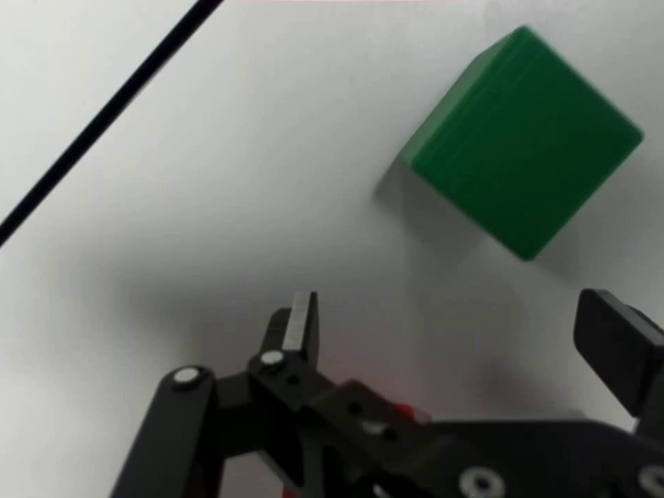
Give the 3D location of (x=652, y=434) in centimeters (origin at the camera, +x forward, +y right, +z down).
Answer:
(8.1, 5.6, 3.3)

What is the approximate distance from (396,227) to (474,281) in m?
0.041

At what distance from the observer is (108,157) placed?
19.6 cm

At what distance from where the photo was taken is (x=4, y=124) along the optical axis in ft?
0.646

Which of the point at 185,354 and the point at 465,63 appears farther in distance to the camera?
the point at 185,354

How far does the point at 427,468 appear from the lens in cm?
7.3

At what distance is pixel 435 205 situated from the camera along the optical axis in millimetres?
192

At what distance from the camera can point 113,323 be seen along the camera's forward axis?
21.3 cm

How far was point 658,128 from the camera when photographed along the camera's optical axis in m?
0.179

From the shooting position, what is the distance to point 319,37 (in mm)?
180

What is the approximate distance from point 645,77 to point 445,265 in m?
0.104

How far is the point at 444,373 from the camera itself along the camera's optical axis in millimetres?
208

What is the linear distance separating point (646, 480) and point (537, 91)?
0.102m

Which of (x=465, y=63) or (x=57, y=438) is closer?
(x=465, y=63)

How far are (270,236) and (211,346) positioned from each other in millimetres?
58

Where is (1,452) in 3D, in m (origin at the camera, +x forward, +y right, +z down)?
(0.233, -0.157, 0.097)

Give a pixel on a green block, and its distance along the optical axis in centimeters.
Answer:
(527, 146), 13.6 centimeters

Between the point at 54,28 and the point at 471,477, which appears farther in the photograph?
the point at 54,28
